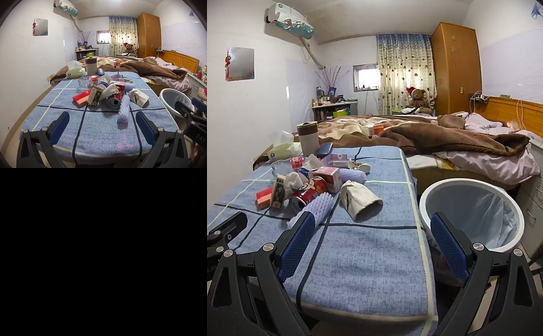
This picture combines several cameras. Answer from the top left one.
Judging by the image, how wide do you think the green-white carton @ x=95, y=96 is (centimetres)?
I'd estimate 3.9 cm.
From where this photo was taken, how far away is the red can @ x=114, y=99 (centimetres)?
Approximately 25.8 cm.
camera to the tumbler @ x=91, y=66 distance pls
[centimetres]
It's about 54.1 cm away.
